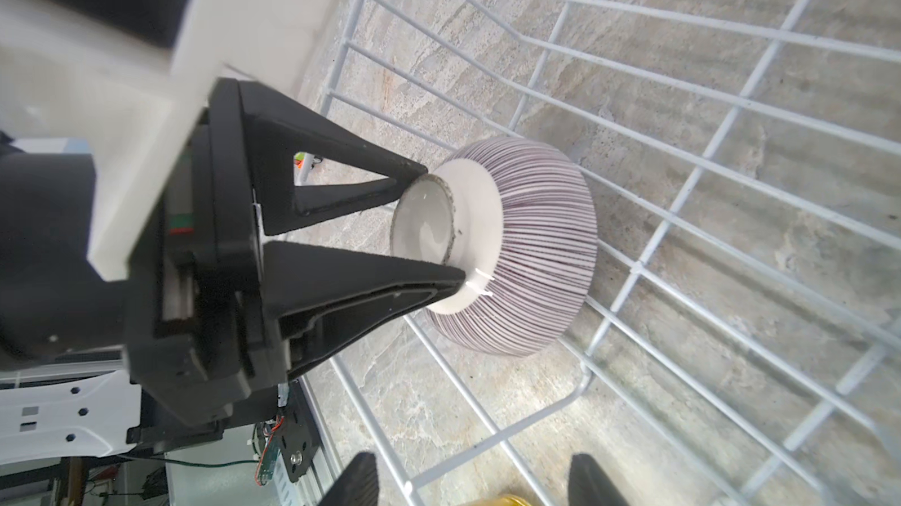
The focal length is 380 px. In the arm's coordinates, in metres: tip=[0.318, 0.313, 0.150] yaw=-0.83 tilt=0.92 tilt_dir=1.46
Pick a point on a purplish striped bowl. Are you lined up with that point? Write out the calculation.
Purplish striped bowl: pixel (538, 260)
Going straight down, the gripper lands at: (639, 396)
Error right in the picture ≈ -0.014 m
Error up in the picture ≈ 0.060 m
Picture right, in the arm's axes = (cos(yaw), sin(yaw)) = (cos(-0.83), sin(-0.83)) = (0.675, -0.738)
Picture up, in the arm's axes = (-sin(yaw), cos(yaw)) = (0.738, 0.675)
Move = error right × picture right + error up × picture up = -0.014 × (0.675, -0.738) + 0.060 × (0.738, 0.675) = (0.035, 0.051) m
Target = tip + move = (0.318, 0.313) + (0.035, 0.051) = (0.353, 0.364) m
Distance to move = √(0.035² + 0.051²) = 0.062 m
Lined up (within 0.02 m)? 0.062 ≥ 0.02, so no
